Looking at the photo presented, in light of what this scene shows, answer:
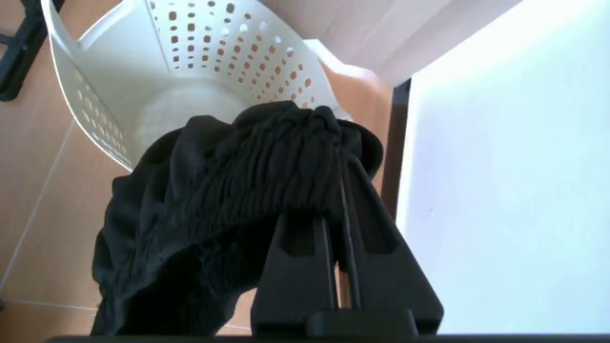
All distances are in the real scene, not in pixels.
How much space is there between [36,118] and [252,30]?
1.681 feet

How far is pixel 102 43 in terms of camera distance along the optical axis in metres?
0.492

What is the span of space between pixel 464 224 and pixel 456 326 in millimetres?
202

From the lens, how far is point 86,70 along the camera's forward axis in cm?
47.0

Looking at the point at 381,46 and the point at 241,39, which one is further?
the point at 381,46

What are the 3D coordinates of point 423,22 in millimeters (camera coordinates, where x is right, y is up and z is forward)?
(298, 380, 769)

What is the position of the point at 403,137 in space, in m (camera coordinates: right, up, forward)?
(0.302, 0.110, 0.942)

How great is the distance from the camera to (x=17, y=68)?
0.649 metres

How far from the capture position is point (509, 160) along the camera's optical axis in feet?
1.963

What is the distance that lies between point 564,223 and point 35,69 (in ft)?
3.547

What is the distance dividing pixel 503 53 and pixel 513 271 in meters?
0.467

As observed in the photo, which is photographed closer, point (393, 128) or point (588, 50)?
point (588, 50)

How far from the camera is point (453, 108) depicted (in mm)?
782

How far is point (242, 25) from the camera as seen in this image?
0.618m

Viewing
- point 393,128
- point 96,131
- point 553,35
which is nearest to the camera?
point 96,131

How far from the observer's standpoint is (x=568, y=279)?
1.495 ft

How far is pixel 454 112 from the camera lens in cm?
77.4

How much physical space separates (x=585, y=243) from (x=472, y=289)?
0.206 metres

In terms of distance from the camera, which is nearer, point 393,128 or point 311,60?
point 311,60

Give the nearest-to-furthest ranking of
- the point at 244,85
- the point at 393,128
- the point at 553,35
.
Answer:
the point at 553,35
the point at 244,85
the point at 393,128

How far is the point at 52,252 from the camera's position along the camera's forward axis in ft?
2.071

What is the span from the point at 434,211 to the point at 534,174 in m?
0.235

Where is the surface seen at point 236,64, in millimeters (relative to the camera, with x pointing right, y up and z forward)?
(-160, 258, 727)
